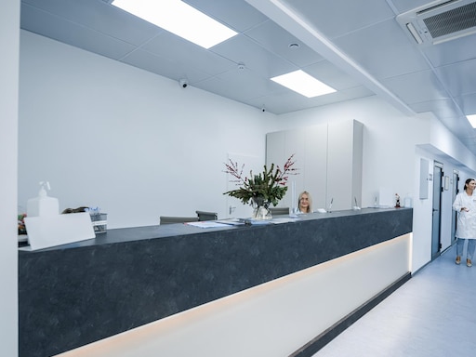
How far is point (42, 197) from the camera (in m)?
1.255
